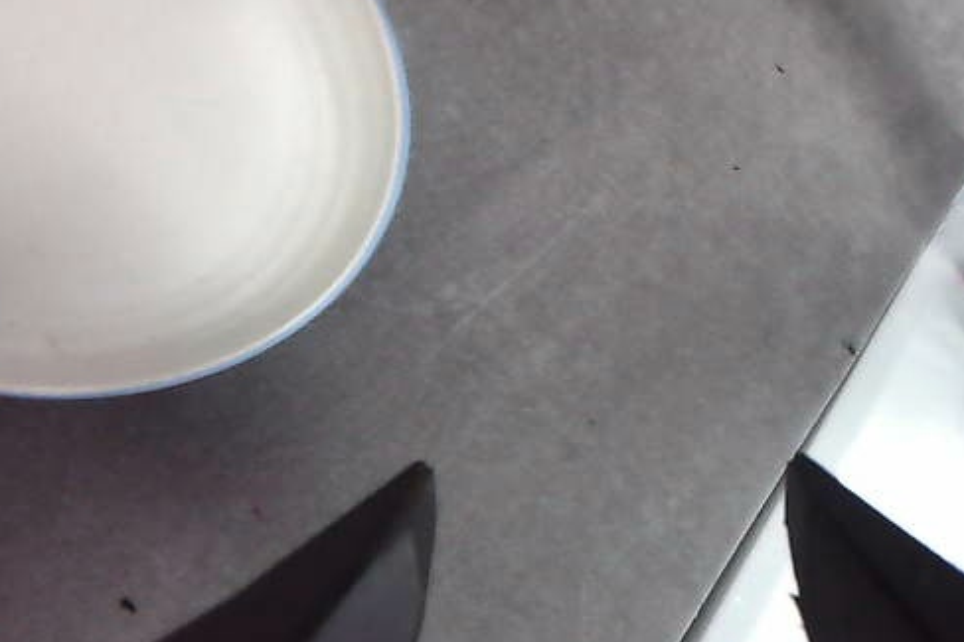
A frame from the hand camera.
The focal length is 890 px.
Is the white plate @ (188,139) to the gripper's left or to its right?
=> left
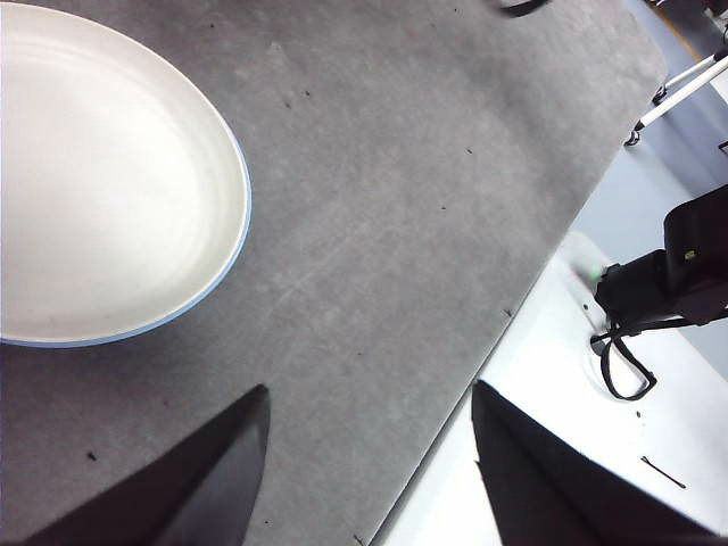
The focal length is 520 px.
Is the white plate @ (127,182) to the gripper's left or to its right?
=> left
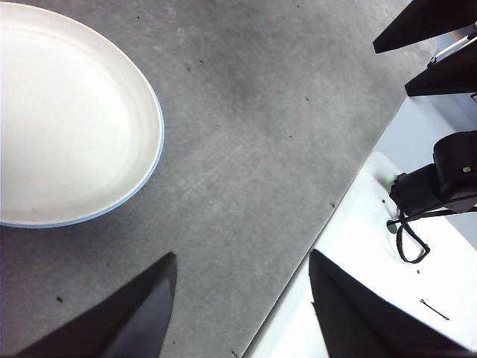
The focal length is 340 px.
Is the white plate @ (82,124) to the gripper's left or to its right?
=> left
